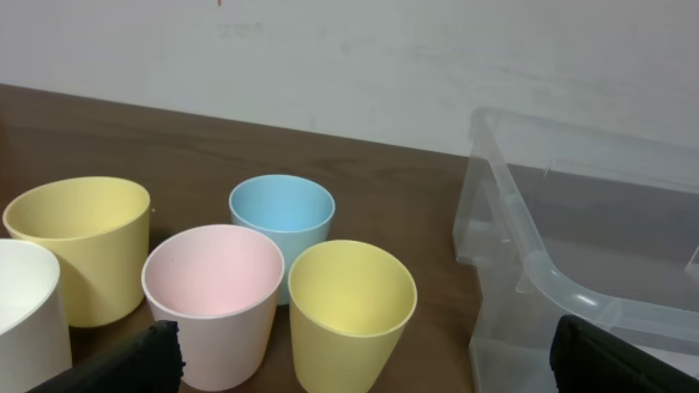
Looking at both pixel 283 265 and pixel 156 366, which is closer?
pixel 156 366

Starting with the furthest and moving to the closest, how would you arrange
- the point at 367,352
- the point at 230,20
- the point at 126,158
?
the point at 230,20
the point at 126,158
the point at 367,352

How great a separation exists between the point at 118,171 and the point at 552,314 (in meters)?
0.46

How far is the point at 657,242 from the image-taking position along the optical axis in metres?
0.43

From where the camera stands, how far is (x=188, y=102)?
59.6cm

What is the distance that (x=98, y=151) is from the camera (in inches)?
18.87

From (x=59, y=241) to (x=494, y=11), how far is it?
1.721ft

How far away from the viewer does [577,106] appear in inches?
22.03

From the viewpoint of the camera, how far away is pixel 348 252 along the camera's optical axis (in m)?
0.26

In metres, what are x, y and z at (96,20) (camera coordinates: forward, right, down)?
(0.543, -0.349, -0.243)

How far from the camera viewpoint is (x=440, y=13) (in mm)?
508

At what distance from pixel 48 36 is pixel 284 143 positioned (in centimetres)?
36.7

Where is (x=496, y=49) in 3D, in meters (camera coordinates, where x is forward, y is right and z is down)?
(0.527, 0.202, -0.201)

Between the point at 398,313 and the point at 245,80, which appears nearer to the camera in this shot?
the point at 398,313

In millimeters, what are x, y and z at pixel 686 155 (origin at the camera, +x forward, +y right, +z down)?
(372, 332, -41)

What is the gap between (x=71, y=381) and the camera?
65 millimetres

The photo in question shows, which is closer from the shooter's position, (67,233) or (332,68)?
(67,233)

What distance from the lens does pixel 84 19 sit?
1.783 feet

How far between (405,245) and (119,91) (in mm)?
496

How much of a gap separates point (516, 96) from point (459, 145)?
0.11 m

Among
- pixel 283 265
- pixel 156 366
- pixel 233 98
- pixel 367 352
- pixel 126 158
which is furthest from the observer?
pixel 233 98

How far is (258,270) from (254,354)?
0.05 m

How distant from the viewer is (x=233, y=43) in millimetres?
546
